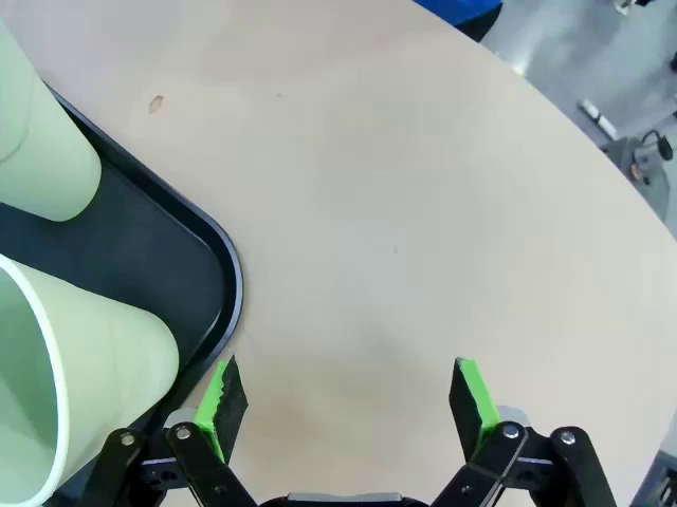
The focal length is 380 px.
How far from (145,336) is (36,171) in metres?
0.114

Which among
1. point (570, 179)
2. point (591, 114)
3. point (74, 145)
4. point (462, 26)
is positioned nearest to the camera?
point (74, 145)

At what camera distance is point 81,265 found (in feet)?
0.742

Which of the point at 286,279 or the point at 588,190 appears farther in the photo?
the point at 588,190

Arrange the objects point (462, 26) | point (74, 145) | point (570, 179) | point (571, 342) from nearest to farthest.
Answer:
point (74, 145) < point (571, 342) < point (570, 179) < point (462, 26)

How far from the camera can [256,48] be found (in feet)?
0.904

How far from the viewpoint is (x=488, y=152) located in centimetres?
28.6

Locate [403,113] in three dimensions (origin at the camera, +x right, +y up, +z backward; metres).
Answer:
(0.047, 0.117, -0.281)

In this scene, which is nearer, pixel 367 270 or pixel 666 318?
pixel 367 270

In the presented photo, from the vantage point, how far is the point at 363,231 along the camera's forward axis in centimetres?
26.2

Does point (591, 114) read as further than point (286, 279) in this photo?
Yes

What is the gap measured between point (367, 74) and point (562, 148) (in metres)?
0.187

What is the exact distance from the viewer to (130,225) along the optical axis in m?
0.235

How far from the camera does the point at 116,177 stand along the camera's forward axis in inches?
9.45

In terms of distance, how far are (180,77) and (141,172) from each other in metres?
0.092

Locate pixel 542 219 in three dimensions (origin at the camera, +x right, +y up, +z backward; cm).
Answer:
(16.2, 3.7, -28.4)

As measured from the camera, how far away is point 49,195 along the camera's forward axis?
188 mm

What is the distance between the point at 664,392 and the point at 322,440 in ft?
1.153

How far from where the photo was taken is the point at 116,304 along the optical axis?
0.555 ft

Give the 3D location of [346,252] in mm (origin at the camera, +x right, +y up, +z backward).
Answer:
(2, 7, -258)

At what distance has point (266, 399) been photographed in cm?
23.7

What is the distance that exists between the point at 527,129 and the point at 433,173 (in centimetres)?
10.9

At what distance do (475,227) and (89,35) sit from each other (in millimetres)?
389
